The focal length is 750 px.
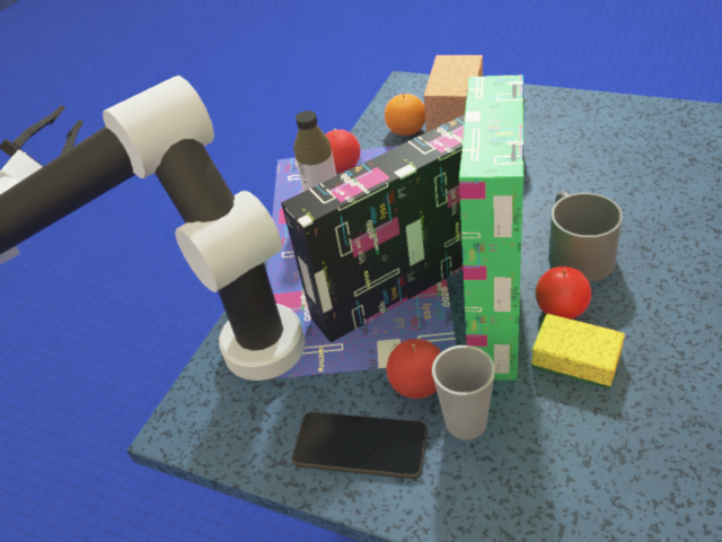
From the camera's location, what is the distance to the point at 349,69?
277.0 centimetres

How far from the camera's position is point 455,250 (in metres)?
1.003

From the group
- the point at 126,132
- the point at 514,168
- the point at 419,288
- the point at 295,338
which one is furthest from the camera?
the point at 419,288

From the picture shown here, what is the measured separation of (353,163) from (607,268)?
1.434 ft

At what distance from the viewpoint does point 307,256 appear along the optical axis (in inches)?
34.42

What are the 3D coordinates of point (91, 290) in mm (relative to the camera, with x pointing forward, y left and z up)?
(2076, 748, -55)

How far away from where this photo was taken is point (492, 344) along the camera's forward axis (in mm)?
854

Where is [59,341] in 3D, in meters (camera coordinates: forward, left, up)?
(1.950, 0.788, -0.184)

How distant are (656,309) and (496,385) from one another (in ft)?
0.767

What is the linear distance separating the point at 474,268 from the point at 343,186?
0.194m

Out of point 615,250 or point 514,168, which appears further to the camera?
point 615,250

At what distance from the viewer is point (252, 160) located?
2.427 metres

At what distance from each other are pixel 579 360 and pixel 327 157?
0.469m

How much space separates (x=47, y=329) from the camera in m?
1.989

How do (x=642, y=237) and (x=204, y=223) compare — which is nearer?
(x=204, y=223)

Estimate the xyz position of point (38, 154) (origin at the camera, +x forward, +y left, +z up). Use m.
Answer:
(2.622, 1.131, 0.410)

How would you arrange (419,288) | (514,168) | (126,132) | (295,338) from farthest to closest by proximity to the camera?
(419,288) > (295,338) > (126,132) > (514,168)

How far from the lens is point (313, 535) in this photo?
147.7 centimetres

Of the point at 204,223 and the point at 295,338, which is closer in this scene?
the point at 204,223

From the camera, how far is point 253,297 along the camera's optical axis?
0.871 meters

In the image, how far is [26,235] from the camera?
3.008ft

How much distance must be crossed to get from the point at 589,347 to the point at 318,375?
0.329 metres

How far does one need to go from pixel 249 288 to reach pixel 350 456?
0.222 m
